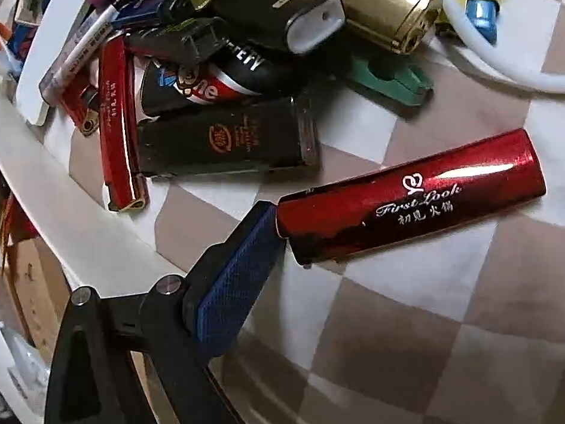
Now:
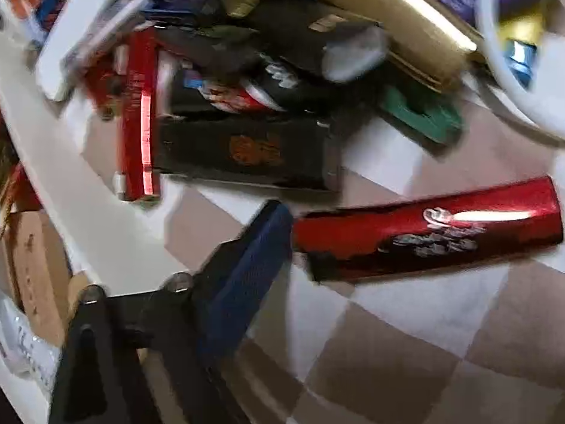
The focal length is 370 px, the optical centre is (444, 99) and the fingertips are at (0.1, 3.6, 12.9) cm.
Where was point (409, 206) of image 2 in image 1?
[387, 175]
